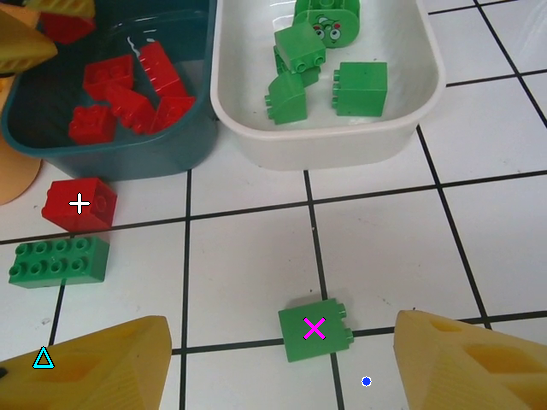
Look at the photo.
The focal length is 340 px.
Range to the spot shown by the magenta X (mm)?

Approximately 211 millimeters.

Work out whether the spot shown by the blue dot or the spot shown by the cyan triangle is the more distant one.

The spot shown by the blue dot.

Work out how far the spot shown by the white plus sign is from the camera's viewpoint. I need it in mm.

I'd estimate 256 millimeters.

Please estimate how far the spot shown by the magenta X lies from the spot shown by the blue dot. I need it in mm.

It comes to 45 millimeters.

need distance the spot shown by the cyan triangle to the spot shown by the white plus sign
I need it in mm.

Just about 215 millimeters.

